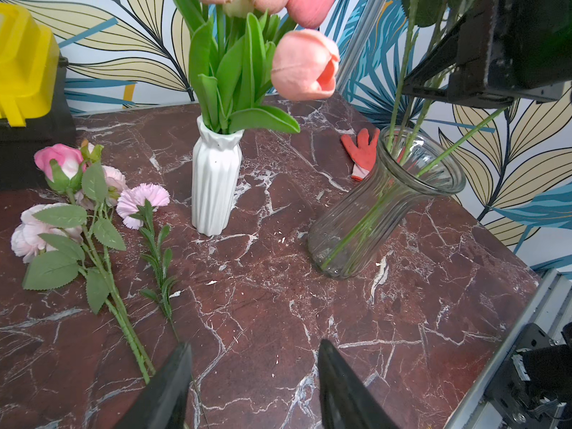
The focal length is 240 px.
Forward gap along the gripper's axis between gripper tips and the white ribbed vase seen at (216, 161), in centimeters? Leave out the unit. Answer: 21.1
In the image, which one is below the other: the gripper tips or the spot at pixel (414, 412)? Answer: The spot at pixel (414, 412).
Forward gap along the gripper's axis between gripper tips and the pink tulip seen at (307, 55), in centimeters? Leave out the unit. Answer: 9.3
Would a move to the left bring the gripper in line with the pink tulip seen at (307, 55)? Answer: No.
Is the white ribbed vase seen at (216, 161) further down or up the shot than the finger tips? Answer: Up.
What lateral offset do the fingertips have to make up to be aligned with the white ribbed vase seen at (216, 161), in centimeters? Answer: 4.2 to the left
